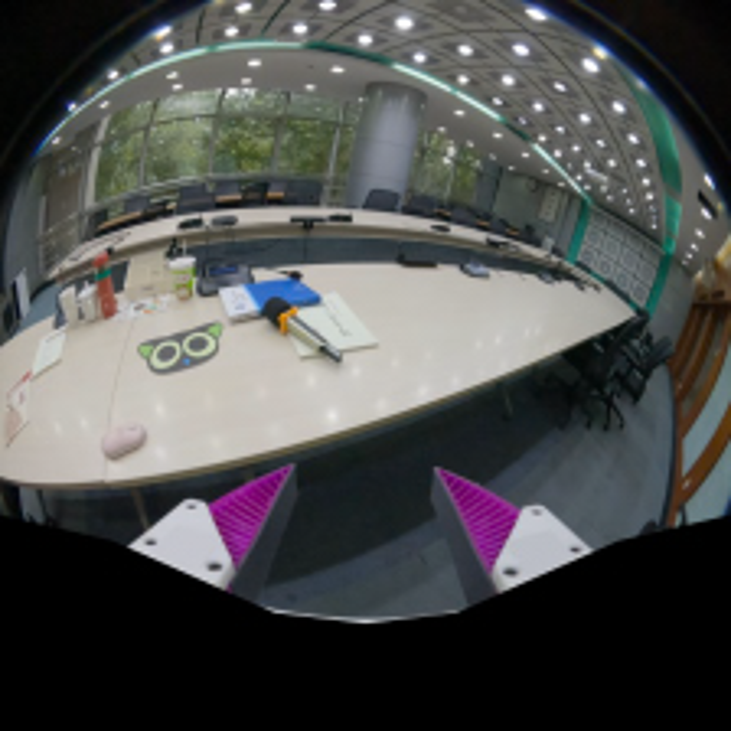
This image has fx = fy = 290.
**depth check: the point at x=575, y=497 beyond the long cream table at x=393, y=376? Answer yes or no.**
yes

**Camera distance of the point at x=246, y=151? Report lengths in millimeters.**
about 3850 millimeters

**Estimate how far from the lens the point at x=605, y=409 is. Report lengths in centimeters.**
about 213.3 centimeters

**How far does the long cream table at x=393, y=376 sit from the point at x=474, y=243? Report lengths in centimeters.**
about 279.9 centimeters

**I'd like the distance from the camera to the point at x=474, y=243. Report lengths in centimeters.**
about 281.5 centimeters

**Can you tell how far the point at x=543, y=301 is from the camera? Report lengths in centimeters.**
about 154.2 centimeters

